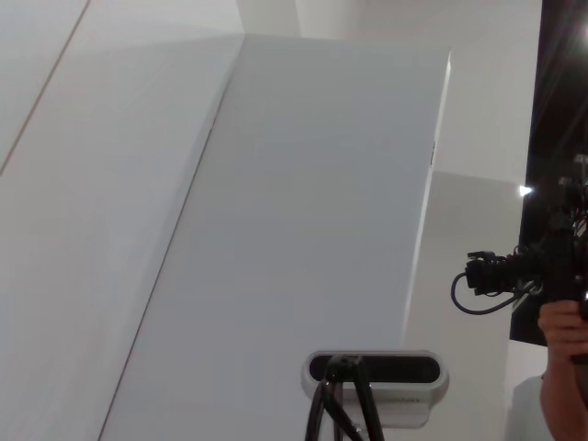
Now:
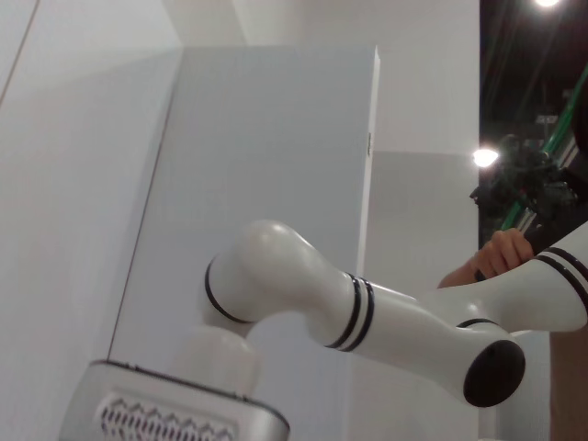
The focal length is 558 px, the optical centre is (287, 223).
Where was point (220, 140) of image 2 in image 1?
[275, 132]
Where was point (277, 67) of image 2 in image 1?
[341, 63]
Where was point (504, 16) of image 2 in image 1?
[555, 51]
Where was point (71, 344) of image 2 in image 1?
[98, 328]
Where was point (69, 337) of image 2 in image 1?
[97, 320]
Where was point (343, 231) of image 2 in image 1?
[398, 242]
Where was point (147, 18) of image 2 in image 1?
out of view
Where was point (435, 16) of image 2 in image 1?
[491, 39]
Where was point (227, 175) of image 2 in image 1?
[278, 170]
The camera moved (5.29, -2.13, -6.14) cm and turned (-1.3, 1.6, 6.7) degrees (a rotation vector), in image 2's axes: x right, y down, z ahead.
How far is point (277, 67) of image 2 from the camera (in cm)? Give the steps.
In image 1: (341, 63)
Lens distortion: small
Corrected for the turn = (341, 63) rotated by (1.3, -1.6, -6.7) degrees = (306, 45)
Parallax in x = 306 − 277 = 29 px
Pixels from centre = 306 − 287 = 19 px
Depth = (focal length × move right − pixels from centre × move ahead) / parallax = (558 × 5.29 − 19 × (-6.14)) / 29 = (2951.82 − (-116.66)) / 29 = 3068.48 / 29 = 105.8 cm
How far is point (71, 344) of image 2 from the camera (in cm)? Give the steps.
In image 1: (98, 328)
Lens distortion: small
Corrected for the turn = (98, 328) rotated by (1.3, -1.6, -6.7) degrees = (94, 338)
Parallax in x = 94 − 71 = 23 px
Pixels from centre = 94 − 287 = -193 px
Depth = (focal length × move right − pixels from centre × move ahead) / parallax = (558 × 5.29 − (-193) × (-6.14)) / 23 = (2951.82 − 1185.02) / 23 = 1766.8 / 23 = 76.8 cm
